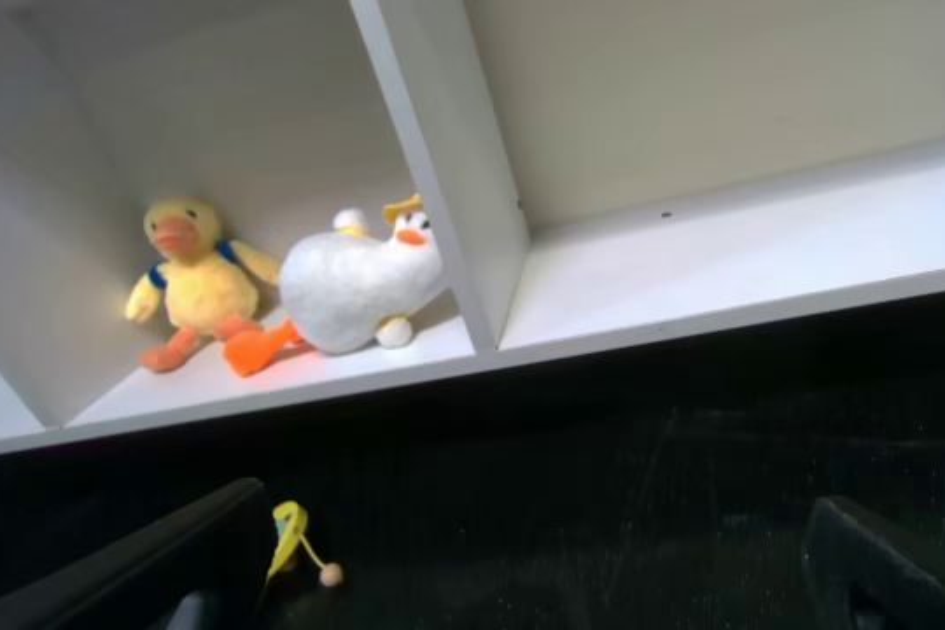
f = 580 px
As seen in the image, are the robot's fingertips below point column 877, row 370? Yes.
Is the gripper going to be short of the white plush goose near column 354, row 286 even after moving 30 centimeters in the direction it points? No
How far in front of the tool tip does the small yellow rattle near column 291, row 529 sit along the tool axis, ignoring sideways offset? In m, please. Approximately 0.159 meters.
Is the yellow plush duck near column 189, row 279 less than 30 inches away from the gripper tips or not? Yes
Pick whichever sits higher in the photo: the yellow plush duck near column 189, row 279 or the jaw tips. In the photo, the yellow plush duck near column 189, row 279 appears higher than the jaw tips.
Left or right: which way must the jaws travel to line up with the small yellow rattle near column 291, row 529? I'd say left.
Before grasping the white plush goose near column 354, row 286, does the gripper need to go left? Yes
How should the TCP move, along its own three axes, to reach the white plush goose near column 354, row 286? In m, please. In the tool frame, the offset from the fingertips to the white plush goose near column 354, row 286 is 0.119 meters to the left, 0.070 meters down and 0.235 meters forward.
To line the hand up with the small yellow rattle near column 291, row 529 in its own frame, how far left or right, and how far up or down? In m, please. It's 0.152 meters to the left and 0.192 meters down in the gripper's frame.
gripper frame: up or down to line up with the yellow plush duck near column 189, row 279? In the end effector's frame, the vertical direction toward the yellow plush duck near column 189, row 279 is down.
